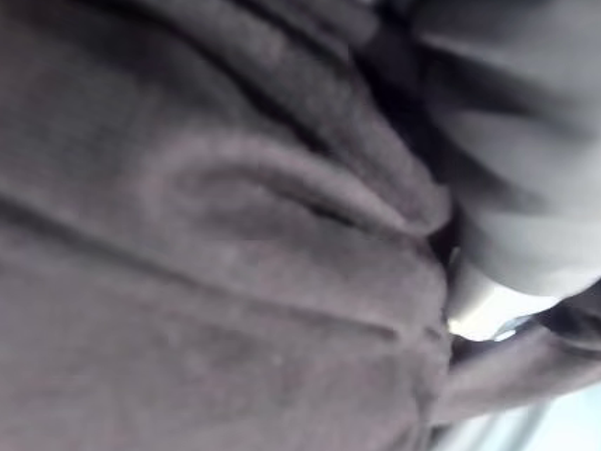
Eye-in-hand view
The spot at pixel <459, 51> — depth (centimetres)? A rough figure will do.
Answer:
6 centimetres
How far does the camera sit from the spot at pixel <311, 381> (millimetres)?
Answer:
76 millimetres
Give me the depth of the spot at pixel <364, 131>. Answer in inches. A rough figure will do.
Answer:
3 inches
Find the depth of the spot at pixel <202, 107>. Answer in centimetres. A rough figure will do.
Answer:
6 centimetres
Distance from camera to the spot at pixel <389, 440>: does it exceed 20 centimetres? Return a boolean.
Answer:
false
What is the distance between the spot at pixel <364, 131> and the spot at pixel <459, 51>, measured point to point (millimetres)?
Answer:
19 millimetres
